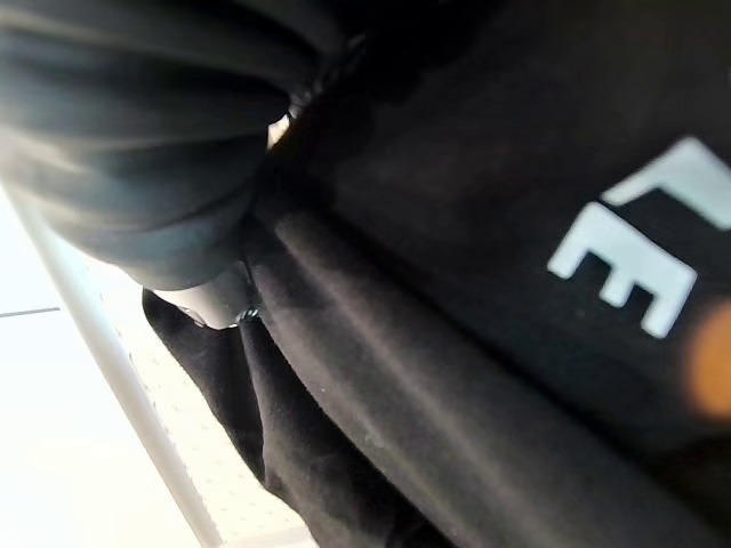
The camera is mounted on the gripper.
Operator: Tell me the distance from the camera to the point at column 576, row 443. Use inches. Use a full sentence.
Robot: The range from the camera to the point at column 576, row 443 is 2.5 inches.
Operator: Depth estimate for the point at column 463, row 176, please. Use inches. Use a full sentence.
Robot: The distance from the camera to the point at column 463, row 176 comes out to 3.4 inches.
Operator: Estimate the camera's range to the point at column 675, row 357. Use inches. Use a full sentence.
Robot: The depth of the point at column 675, row 357 is 2.9 inches.
